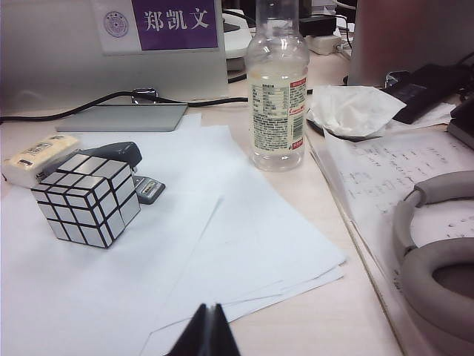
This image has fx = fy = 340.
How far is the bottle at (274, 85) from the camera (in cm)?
34.6
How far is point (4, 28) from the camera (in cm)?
51.0
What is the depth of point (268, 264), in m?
0.28
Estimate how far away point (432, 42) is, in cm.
54.7
